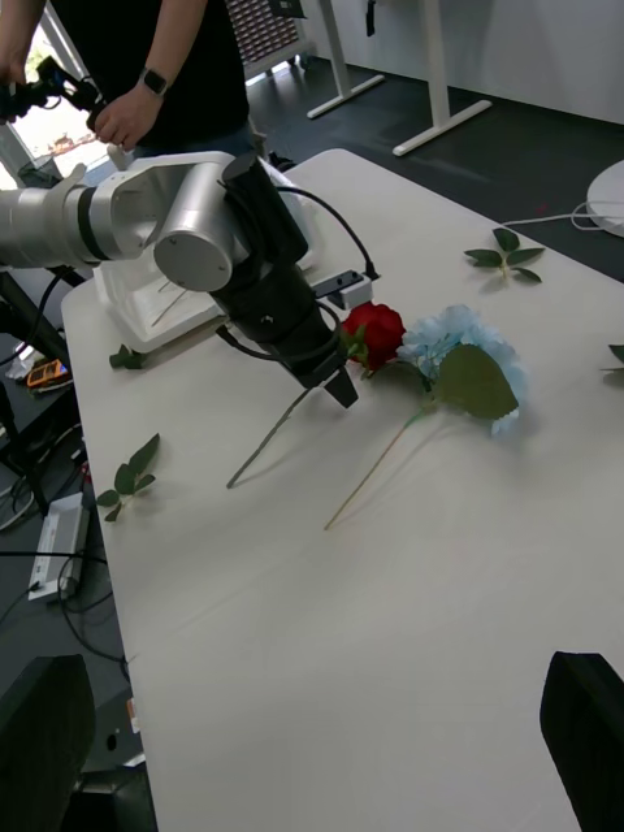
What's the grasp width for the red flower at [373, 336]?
7.4 cm
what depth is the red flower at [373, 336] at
63.7 cm
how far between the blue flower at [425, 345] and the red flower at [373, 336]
7.0 cm
